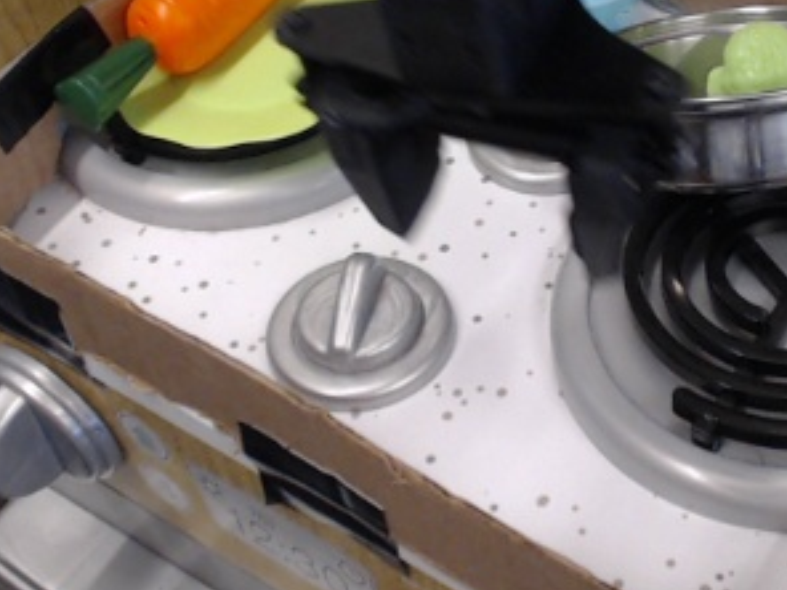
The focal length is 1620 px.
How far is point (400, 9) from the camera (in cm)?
34.9
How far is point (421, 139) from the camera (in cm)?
41.9
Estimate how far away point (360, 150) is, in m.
0.39
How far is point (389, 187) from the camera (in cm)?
40.7
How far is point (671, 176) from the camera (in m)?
0.37
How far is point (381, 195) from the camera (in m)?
0.41
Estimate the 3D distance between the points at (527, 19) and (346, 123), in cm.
5.4
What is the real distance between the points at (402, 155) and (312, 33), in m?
0.04
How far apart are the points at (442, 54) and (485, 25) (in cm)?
1.7
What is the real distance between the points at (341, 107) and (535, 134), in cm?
4.7
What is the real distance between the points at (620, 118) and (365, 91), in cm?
6.7
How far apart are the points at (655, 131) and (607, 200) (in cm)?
2.0
